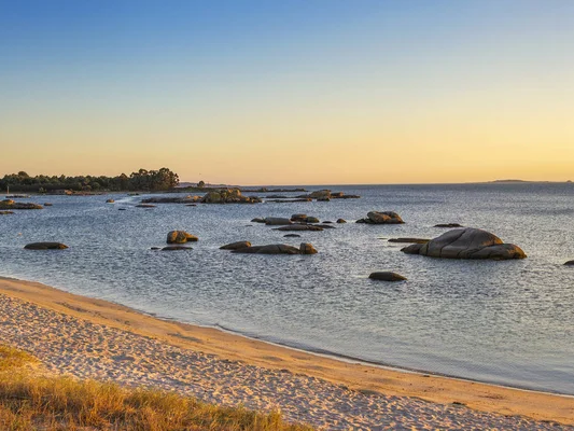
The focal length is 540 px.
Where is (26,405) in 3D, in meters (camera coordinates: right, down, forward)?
(-4.56, 3.33, 9.43)

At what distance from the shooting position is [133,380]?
1284 centimetres

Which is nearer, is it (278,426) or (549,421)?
(278,426)

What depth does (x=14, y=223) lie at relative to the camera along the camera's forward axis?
3086 inches

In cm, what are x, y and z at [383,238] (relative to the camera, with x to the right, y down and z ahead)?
(1054, 252, 5810)

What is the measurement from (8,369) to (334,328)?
40.3ft

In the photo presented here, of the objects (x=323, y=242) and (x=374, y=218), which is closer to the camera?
(x=323, y=242)

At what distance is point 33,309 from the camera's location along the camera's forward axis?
21708 mm

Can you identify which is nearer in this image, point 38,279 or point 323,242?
point 38,279

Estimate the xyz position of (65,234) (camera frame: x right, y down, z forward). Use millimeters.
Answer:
(-26130, 2229, 63387)

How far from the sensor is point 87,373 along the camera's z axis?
1323cm

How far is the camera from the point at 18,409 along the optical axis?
9176 millimetres

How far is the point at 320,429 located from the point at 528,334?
13333 millimetres

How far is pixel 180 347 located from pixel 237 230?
5286 centimetres

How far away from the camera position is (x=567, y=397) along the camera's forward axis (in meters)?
14.1

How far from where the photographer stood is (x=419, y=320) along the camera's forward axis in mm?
22532

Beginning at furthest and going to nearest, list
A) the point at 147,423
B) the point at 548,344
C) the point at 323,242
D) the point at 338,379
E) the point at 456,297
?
1. the point at 323,242
2. the point at 456,297
3. the point at 548,344
4. the point at 338,379
5. the point at 147,423

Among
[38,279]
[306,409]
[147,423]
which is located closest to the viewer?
[147,423]

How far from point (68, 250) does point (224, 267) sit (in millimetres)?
17750

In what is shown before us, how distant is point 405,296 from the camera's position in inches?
1090

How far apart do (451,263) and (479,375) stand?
24.9 m

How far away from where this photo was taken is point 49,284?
3119 centimetres

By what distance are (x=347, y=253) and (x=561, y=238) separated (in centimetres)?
2795
